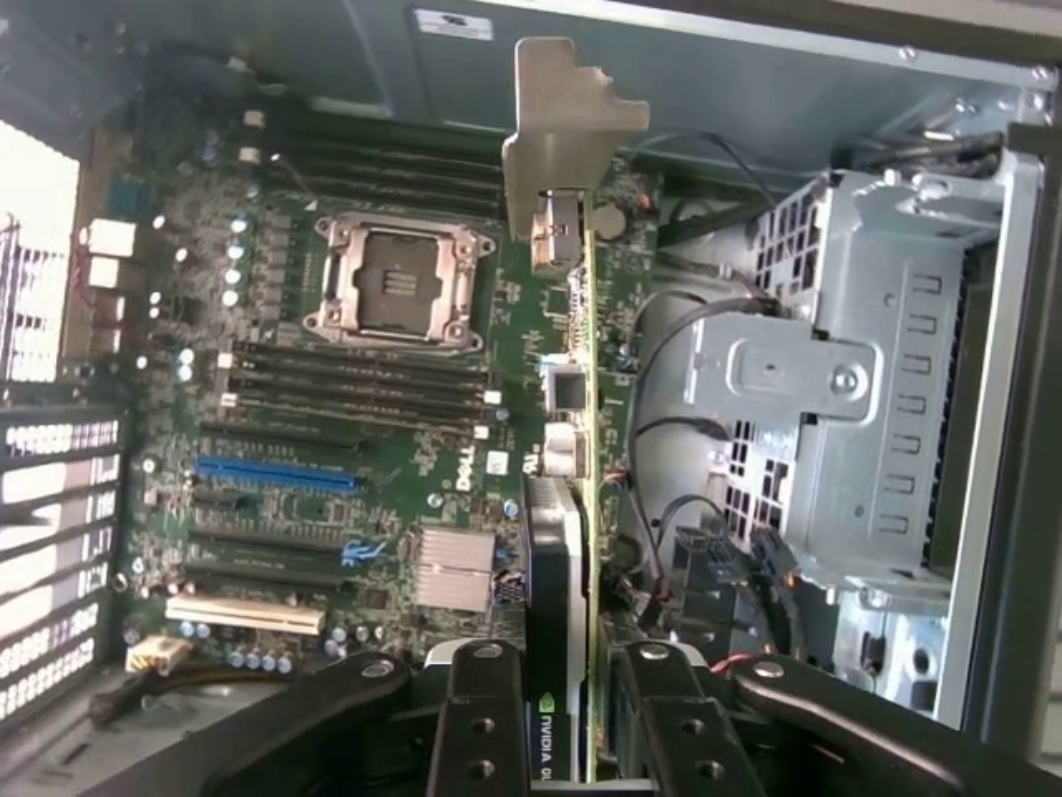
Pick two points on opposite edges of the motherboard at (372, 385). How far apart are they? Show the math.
Actual size ~ 28.7 cm
Opposite edges: (129, 380), (628, 391)
Apparent size = sqrt((628 - 129)**2 + (391 - 380)**2) = 499 px
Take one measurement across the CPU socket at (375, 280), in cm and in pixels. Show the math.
Actual size ~ 8.4 cm
Opposite edges: (323, 274), (471, 293)
Apparent size = sqrt((471 - 323)**2 + (293 - 274)**2) = 149 px
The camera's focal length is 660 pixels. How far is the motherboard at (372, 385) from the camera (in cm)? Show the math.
Depth = focal length * actual size / apparent size = 660 * 28.7 / 499 = 38.0 cm
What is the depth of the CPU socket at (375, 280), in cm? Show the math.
Depth = focal length * actual size / apparent size = 660 * 8.4 / 149 = 37.2 cm
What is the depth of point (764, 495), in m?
0.336
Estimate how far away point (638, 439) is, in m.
0.391
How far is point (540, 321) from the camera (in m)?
0.379
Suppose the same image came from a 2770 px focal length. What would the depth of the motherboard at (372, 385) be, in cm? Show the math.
Depth = focal length * actual size / apparent size = 2770 * 28.7 / 499 = 159.3 cm
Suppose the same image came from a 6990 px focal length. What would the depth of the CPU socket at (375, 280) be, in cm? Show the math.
Depth = focal length * actual size / apparent size = 6990 * 8.4 / 149 = 394.1 cm
